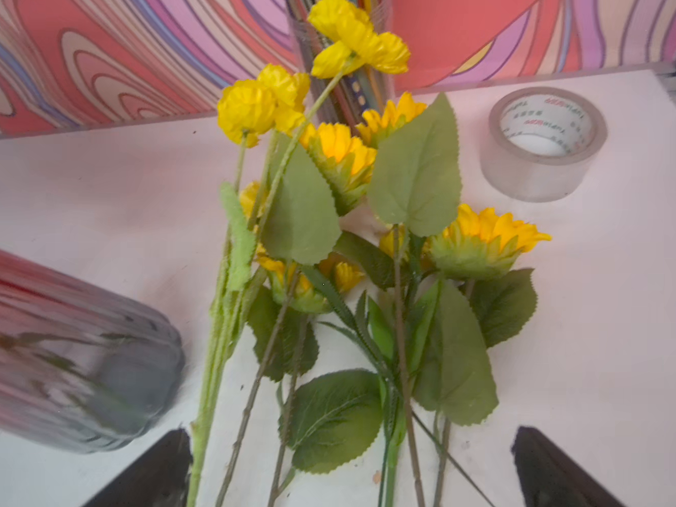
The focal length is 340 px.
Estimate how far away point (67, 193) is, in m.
0.430
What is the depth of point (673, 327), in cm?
25.5
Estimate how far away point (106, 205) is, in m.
0.409
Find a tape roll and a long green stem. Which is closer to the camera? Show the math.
Tape roll: pixel (549, 131), depth ≈ 35.7 cm
Long green stem: pixel (399, 246), depth ≈ 25.9 cm
Compare the depths: 25.9 < 35.7
Closer to the camera: long green stem
